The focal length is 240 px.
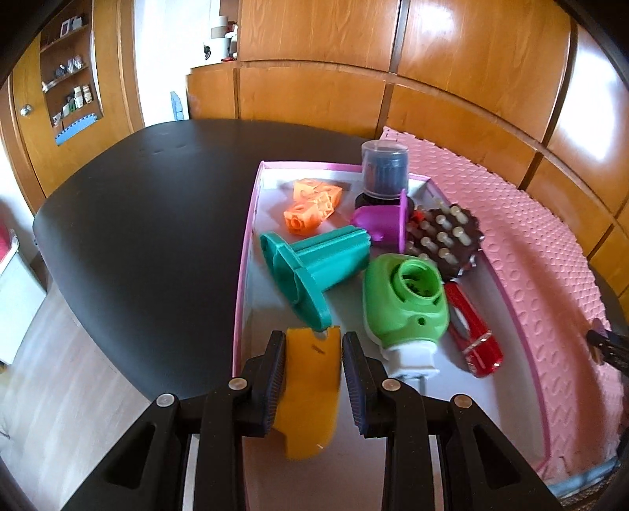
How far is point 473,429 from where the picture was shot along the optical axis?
0.165ft

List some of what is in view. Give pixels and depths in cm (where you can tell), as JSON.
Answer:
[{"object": "dark brush", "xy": [444, 240], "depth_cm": 14.7}, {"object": "pink-rimmed white box", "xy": [244, 267], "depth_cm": 13.3}, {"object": "shelf", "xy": [71, 79]}, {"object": "floor", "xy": [47, 377]}, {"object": "dark jar", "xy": [384, 169], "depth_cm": 17.5}, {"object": "black table", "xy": [149, 220], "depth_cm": 24.9}]

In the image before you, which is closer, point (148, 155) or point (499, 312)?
point (499, 312)

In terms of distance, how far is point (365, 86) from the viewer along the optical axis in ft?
1.29

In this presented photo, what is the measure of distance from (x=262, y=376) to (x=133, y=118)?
1.93 meters

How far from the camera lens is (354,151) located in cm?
38.7

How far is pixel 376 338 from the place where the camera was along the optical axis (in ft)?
0.41

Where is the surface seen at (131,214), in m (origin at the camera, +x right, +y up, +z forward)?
(-0.253, 0.083, 0.259)

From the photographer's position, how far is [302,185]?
0.20 m

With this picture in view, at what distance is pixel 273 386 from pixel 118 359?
180 millimetres

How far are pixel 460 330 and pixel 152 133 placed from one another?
79.4 centimetres

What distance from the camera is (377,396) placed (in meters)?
0.07

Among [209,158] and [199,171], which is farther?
[209,158]

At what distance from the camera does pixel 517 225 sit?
0.906 ft

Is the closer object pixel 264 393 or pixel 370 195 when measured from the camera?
pixel 264 393

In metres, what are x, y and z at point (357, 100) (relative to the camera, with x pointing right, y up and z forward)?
(0.097, 0.380, 0.423)

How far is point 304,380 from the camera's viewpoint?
0.10 metres

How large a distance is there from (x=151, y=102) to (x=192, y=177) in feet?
5.03
